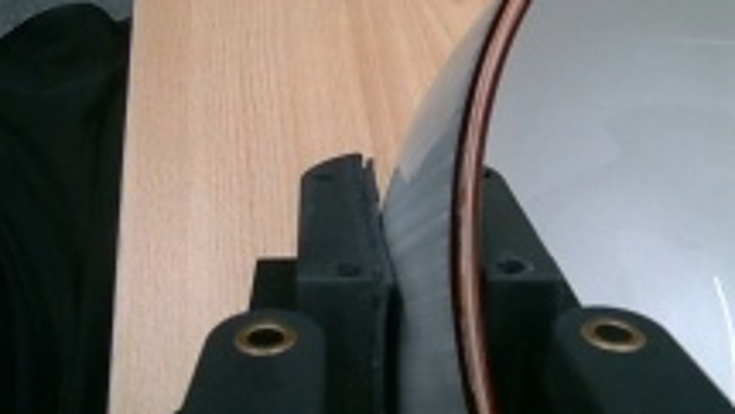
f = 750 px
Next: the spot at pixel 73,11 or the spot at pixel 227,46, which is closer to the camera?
the spot at pixel 227,46

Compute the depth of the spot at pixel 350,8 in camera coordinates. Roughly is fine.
approx. 11 inches

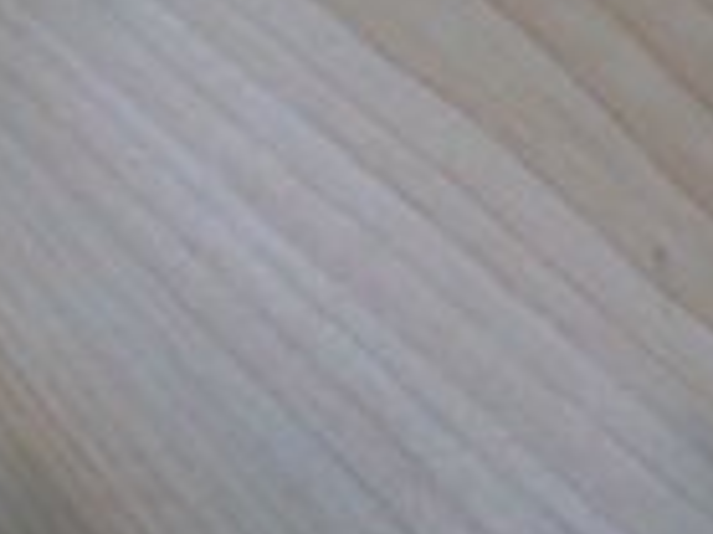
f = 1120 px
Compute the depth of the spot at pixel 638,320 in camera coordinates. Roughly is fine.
approx. 5 inches

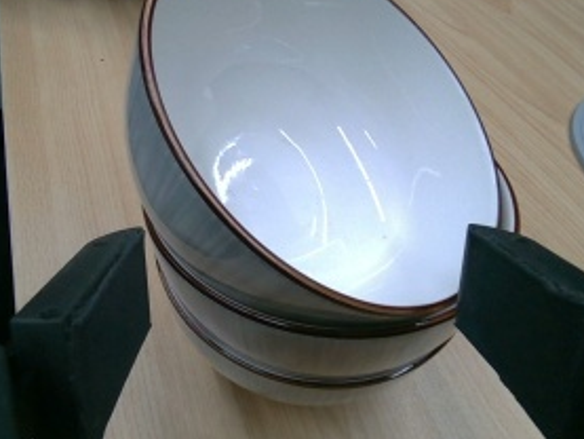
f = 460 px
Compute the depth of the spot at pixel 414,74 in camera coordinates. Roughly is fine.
approx. 6 inches

